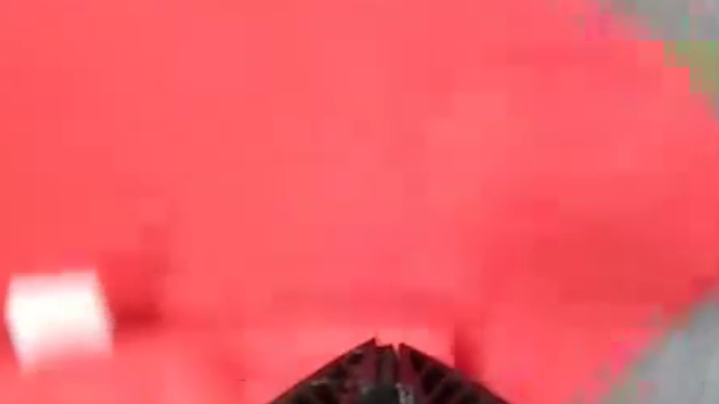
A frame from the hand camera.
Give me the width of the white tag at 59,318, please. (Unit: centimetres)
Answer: My estimate is 2.3 cm.
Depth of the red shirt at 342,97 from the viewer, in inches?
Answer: Close to 6.3 in.
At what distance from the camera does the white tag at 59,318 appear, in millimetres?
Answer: 170 mm or so.
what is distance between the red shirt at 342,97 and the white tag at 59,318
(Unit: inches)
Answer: Around 3.2 in, point to point.
